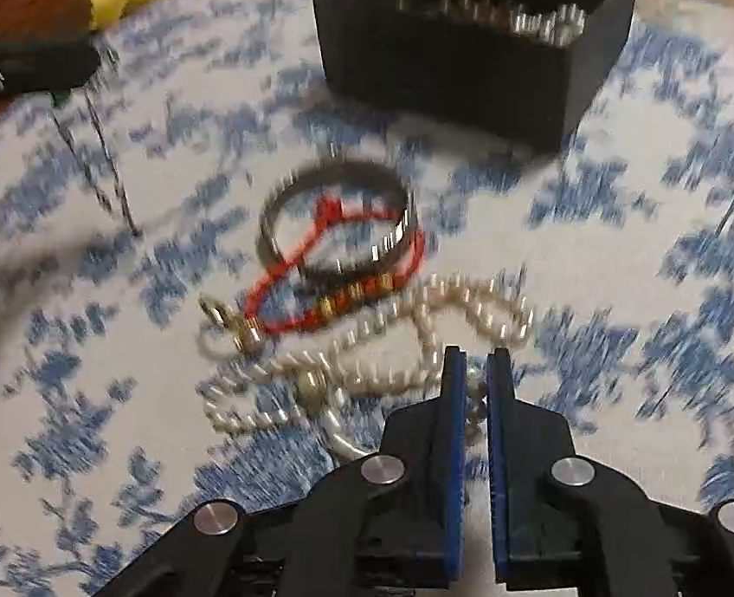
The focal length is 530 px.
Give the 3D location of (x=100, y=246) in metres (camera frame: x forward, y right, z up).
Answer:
(0.223, -0.123, 0.020)

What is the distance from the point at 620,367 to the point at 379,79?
168mm

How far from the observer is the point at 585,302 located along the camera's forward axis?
169 millimetres

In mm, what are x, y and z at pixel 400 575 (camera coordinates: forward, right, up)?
(67, 3, -38)

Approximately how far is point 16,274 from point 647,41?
37.5 cm

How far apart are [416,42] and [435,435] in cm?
17.8

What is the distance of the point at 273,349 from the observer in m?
0.179

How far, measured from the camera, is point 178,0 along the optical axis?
0.399 m

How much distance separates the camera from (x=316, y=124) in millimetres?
250

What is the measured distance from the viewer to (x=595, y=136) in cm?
21.8

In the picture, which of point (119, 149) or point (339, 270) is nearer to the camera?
point (339, 270)

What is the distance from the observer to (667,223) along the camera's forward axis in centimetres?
18.3

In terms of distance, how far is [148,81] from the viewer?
0.310m

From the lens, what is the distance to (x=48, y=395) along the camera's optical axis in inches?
7.10

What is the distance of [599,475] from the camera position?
7.0cm

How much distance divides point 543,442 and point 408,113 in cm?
19.8

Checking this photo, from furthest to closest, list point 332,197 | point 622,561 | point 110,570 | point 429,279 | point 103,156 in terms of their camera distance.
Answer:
point 103,156 → point 332,197 → point 429,279 → point 110,570 → point 622,561

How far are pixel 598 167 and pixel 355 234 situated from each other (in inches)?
4.18

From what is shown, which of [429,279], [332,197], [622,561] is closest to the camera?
[622,561]

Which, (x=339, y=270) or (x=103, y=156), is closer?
(x=339, y=270)

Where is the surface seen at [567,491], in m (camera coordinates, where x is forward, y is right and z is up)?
(0.069, 0.027, -0.028)

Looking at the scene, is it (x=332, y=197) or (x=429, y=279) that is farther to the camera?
(x=332, y=197)

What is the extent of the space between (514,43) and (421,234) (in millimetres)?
81
